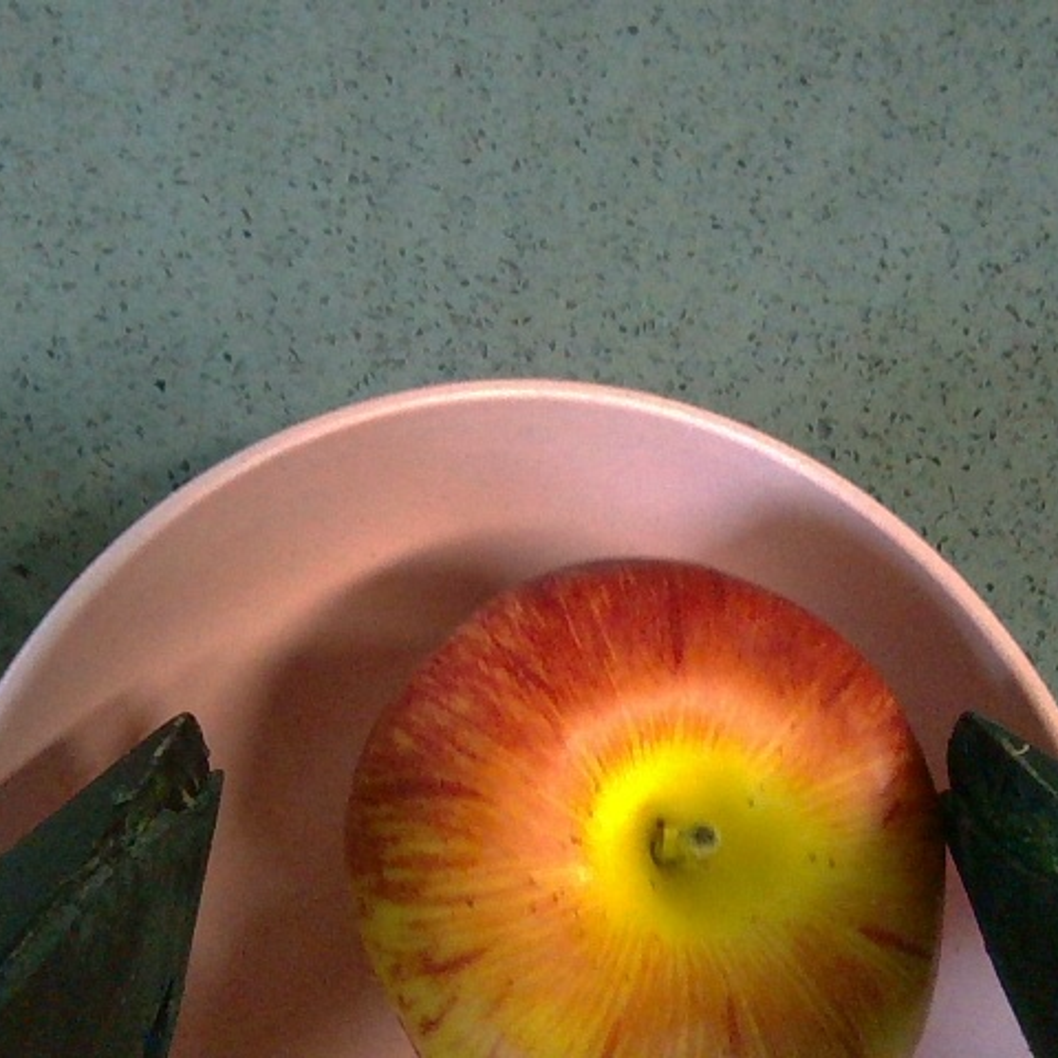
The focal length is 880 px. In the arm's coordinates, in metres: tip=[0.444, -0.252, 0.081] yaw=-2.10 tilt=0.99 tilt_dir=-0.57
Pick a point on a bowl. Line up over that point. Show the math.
Bowl: pixel (441, 508)
Where the gripper would land: (559, 726)
Gap right in the picture ≈ -0.014 m
Gap up in the picture ≈ 0.034 m
Picture right, in the arm's axes = (cos(yaw), sin(yaw)) = (cos(-2.10), sin(-2.10)) = (-0.505, -0.863)
Picture up, in the arm's axes = (-sin(yaw), cos(yaw)) = (0.863, -0.505)
Move = gap right × picture right + gap up × picture up = -0.014 × (-0.505, -0.863) + 0.034 × (0.863, -0.505) = (0.036, -0.005) m
Target = tip + move = (0.444, -0.252) + (0.036, -0.005) = (0.480, -0.257) m
Length of the move = √(0.036² + (-0.005)²) = 0.036 m
Already lined up (within 0.02 m)? 0.036 ≥ 0.02, so no
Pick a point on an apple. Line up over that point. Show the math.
Apple: pixel (649, 838)
Where the gripper would land: (559, 726)
Gap right in the picture ≈ 0.007 m
Gap up in the picture ≈ -0.013 m
Picture right, in the arm's axes = (cos(yaw), sin(yaw)) = (cos(-2.10), sin(-2.10)) = (-0.505, -0.863)
Picture up, in the arm's axes = (-sin(yaw), cos(yaw)) = (0.863, -0.505)
Move = gap right × picture right + gap up × picture up = 0.007 × (-0.505, -0.863) + (-0.013) × (0.863, -0.505) = (-0.015, 0.001) m
Target = tip + move = (0.444, -0.252) + (-0.015, 0.001) = (0.429, -0.251) m
Length of the move = √((-0.015)² + 0.001²) = 0.015 m
Already lined up (within 0.02 m)? 0.015 < 0.02, so yes
